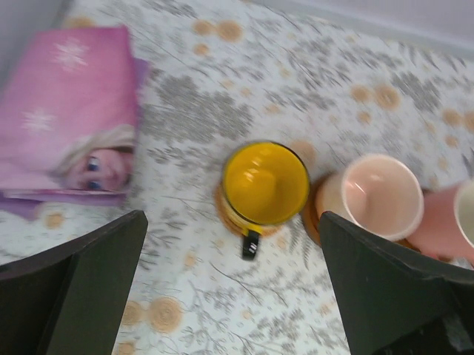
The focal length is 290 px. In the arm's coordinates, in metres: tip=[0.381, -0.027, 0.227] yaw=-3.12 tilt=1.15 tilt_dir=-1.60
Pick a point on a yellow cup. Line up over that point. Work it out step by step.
Yellow cup: pixel (265, 180)
Where the gripper would land: (214, 243)
Error right in the picture: about 0.062 m
Error up in the picture: about 0.078 m
Picture right, in the arm's axes = (cos(yaw), sin(yaw)) = (cos(-3.12), sin(-3.12)) = (-1.000, -0.022)
Picture up, in the arm's axes = (-sin(yaw), cos(yaw)) = (0.022, -1.000)
Move = error right * picture right + error up * picture up = 0.062 * (-1.000, -0.022) + 0.078 * (0.022, -1.000) = (-0.060, -0.079) m
Goal = tip + move = (0.381, -0.027) + (-0.060, -0.079) = (0.321, -0.106) m
Length of the move = sqrt((-0.060)^2 + (-0.079)^2) = 0.099 m
Lined up already (within 0.02 m)? 0.099 >= 0.02, so no
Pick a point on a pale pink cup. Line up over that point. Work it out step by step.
Pale pink cup: pixel (375, 194)
Where the gripper would land: (214, 243)
Error right in the picture: about 0.198 m
Error up in the picture: about 0.059 m
Picture right, in the arm's axes = (cos(yaw), sin(yaw)) = (cos(-3.12), sin(-3.12)) = (-1.000, -0.022)
Picture up, in the arm's axes = (-sin(yaw), cos(yaw)) = (0.022, -1.000)
Move = error right * picture right + error up * picture up = 0.198 * (-1.000, -0.022) + 0.059 * (0.022, -1.000) = (-0.197, -0.063) m
Goal = tip + move = (0.381, -0.027) + (-0.197, -0.063) = (0.184, -0.090) m
Length of the move = sqrt((-0.197)^2 + (-0.063)^2) = 0.207 m
Lined up already (within 0.02 m)? 0.207 >= 0.02, so no
